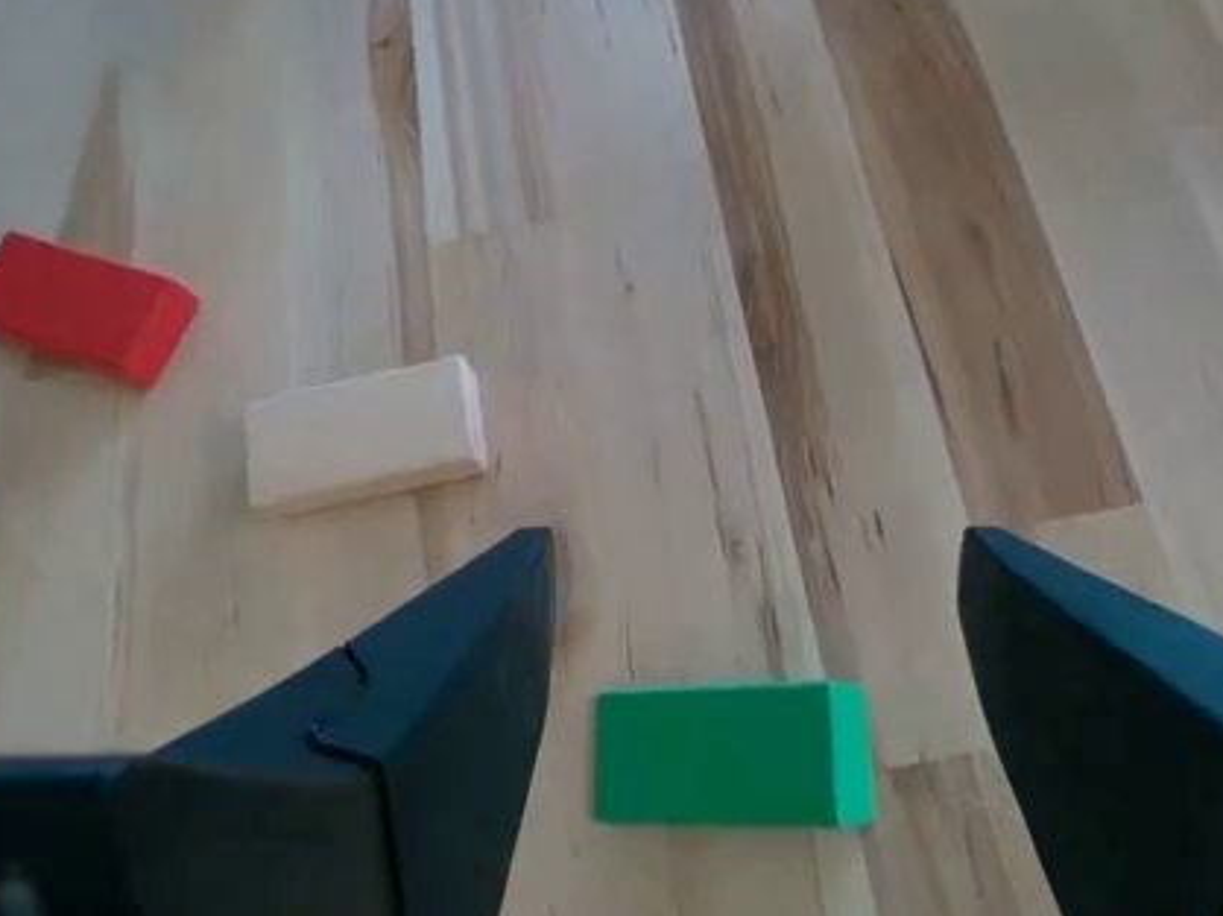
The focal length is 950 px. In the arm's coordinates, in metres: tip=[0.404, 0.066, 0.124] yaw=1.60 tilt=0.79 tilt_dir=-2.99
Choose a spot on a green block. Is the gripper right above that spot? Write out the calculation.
Green block: at (735, 753)
Spot straight below the gripper: (790, 692)
Offset right in the picture ≈ -0.012 m
Offset up in the picture ≈ -0.013 m
Picture right, in the arm's axes = (cos(yaw), sin(yaw)) = (cos(1.60), sin(1.60)) = (-0.029, 1.000)
Picture up, in the arm's axes = (-sin(yaw), cos(yaw)) = (-1.000, -0.029)
Move = offset right · picture right + offset up · picture up = -0.012 · (-0.029, 1.000) + (-0.013) · (-1.000, -0.029) = (0.013, -0.012) m
Goal = tip + move = (0.404, 0.066) + (0.013, -0.012) = (0.417, 0.054) m
Length of the move = √(0.013² + (-0.012)²) = 0.018 m
Lined up (within 0.02 m)? 0.018 < 0.02, so yes
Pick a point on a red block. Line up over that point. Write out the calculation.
Red block: at (74, 305)
Spot straight below the gripper: (790, 692)
Offset right in the picture ≈ -0.201 m
Offset up in the picture ≈ 0.109 m
Picture right, in the arm's axes = (cos(yaw), sin(yaw)) = (cos(1.60), sin(1.60)) = (-0.029, 1.000)
Picture up, in the arm's axes = (-sin(yaw), cos(yaw)) = (-1.000, -0.029)
Move = offset right · picture right + offset up · picture up = -0.201 · (-0.029, 1.000) + 0.109 · (-1.000, -0.029) = (-0.103, -0.204) m
Goal = tip + move = (0.404, 0.066) + (-0.103, -0.204) = (0.301, -0.138) m
Length of the move = √((-0.103)² + (-0.204)²) = 0.229 m
Lined up before the move (within 0.02 m)? 0.229 ≥ 0.02, so no
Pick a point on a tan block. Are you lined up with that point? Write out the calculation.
Tan block: at (364, 437)
Spot straight below the gripper: (790, 692)
Offset right in the picture ≈ -0.108 m
Offset up in the picture ≈ 0.066 m
Picture right, in the arm's axes = (cos(yaw), sin(yaw)) = (cos(1.60), sin(1.60)) = (-0.029, 1.000)
Picture up, in the arm's axes = (-sin(yaw), cos(yaw)) = (-1.000, -0.029)
Move = offset right · picture right + offset up · picture up = -0.108 · (-0.029, 1.000) + 0.066 · (-1.000, -0.029) = (-0.063, -0.110) m
Goal = tip + move = (0.404, 0.066) + (-0.063, -0.110) = (0.341, -0.044) m
Length of the move = √((-0.063)² + (-0.110)²) = 0.127 m
Lined up (within 0.02 m)? 0.127 ≥ 0.02, so no
